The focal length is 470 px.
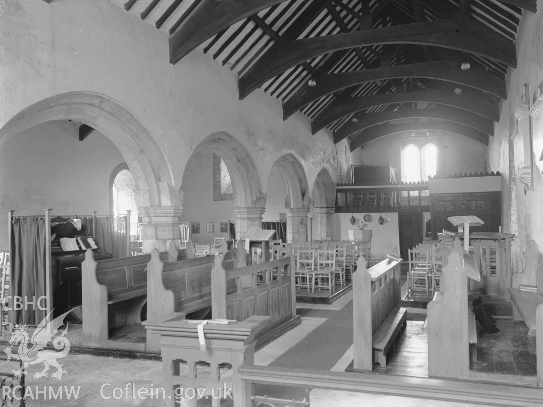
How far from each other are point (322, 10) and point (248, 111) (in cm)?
267

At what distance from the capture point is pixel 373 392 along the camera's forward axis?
6.35 feet

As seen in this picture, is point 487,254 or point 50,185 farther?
point 50,185

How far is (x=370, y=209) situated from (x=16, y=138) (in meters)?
11.1

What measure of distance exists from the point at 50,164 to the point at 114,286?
655 centimetres

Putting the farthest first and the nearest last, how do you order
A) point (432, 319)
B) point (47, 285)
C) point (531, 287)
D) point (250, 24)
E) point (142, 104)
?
1. point (250, 24)
2. point (142, 104)
3. point (47, 285)
4. point (531, 287)
5. point (432, 319)

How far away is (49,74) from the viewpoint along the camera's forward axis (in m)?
5.72

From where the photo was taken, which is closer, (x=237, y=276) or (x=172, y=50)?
(x=237, y=276)

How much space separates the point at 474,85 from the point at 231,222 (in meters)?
9.49

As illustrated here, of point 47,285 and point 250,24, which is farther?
point 250,24

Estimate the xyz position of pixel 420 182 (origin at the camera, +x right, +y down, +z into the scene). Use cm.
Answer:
(504, -72, 1577)

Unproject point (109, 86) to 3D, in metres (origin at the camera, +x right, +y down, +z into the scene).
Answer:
(-2.30, -1.66, 6.64)

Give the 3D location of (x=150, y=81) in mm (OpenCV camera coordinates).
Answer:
(-1937, -1941, 7460)

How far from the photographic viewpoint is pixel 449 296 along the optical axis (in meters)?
3.80

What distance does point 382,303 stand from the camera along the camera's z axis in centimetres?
504

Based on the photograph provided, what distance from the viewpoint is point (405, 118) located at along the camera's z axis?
57.1 feet

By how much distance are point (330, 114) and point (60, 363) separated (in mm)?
11254

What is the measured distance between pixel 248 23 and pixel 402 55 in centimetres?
739

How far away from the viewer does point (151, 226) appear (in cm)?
804

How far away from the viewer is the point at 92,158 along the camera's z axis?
471 inches

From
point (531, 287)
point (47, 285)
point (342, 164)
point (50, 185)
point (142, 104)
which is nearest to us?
point (531, 287)

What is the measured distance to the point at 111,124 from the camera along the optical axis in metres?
7.33

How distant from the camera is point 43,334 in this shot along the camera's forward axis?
5.96 metres
